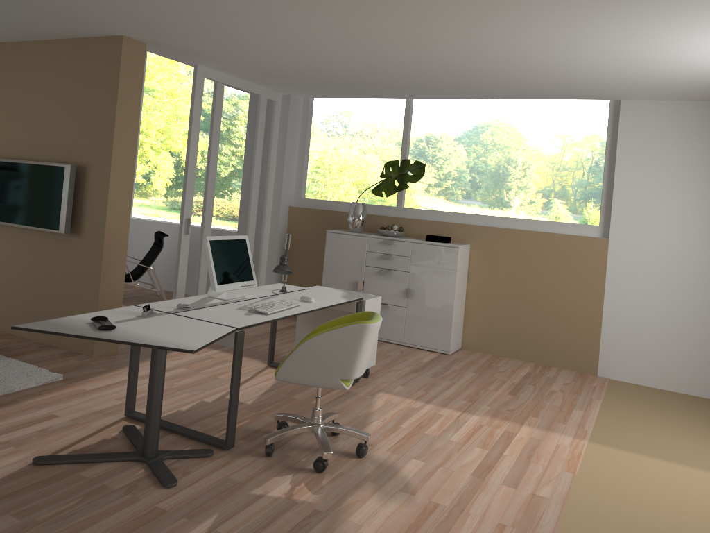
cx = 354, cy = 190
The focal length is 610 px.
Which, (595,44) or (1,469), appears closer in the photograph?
(1,469)

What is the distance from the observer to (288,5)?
12.4ft

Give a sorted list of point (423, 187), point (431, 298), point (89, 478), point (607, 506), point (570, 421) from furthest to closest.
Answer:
point (423, 187), point (431, 298), point (570, 421), point (607, 506), point (89, 478)

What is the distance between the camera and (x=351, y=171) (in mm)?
7191

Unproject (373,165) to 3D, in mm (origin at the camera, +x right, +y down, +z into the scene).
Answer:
(213, -294, 7069)

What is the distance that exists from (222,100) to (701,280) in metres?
4.86

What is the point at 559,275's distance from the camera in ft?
19.6

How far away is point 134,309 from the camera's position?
12.0 feet

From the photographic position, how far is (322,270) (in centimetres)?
718

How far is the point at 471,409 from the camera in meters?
4.49

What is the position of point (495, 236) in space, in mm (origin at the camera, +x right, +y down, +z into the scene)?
(1444, 466, 6276)

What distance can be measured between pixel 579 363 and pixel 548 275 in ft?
2.85

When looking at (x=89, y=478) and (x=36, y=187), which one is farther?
(x=36, y=187)

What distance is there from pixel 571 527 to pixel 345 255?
13.1 feet

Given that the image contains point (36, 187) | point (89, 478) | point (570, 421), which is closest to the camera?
point (89, 478)

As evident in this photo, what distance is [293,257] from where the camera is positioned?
24.2 ft

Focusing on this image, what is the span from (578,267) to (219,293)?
349 centimetres

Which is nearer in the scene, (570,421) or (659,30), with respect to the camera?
(659,30)

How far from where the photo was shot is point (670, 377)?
18.1ft

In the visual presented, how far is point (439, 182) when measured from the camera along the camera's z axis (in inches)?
264

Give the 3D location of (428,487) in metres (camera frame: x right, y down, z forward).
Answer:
(0.38, 1.55, 3.20)

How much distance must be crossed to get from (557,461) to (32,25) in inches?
196

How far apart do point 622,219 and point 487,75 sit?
6.34ft
